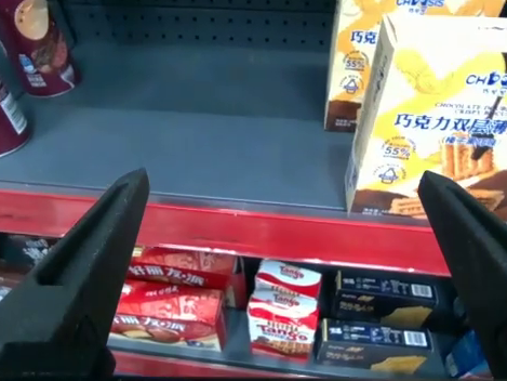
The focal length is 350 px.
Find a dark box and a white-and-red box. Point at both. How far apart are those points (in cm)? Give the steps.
Dark box: pixel (390, 299), depth: about 57.8 cm
White-and-red box: pixel (280, 277), depth: about 55.1 cm
Difference in the image plane: about 18.8 cm
Depth difference = 57.8 - 55.1 = 2.7 cm
Straight-line distance = sqrt(difference in the image plane^2 + depth difference^2) = sqrt(18.8^2 + 2.7^2) = 19.0 cm
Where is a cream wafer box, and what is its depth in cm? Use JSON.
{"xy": [357, 54], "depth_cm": 29.5}
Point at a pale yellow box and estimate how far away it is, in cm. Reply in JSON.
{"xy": [487, 94], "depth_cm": 19.0}
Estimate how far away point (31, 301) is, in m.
0.069
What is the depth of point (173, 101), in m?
0.402
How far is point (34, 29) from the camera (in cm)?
36.4
